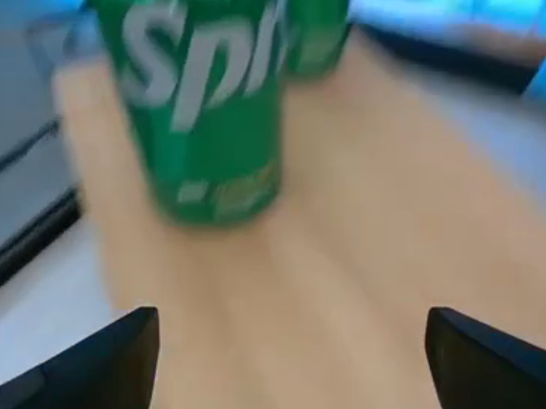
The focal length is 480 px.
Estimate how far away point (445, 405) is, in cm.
9.5
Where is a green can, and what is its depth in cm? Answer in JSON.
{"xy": [191, 27], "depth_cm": 14.1}
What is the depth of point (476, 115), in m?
0.492
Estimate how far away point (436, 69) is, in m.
0.536
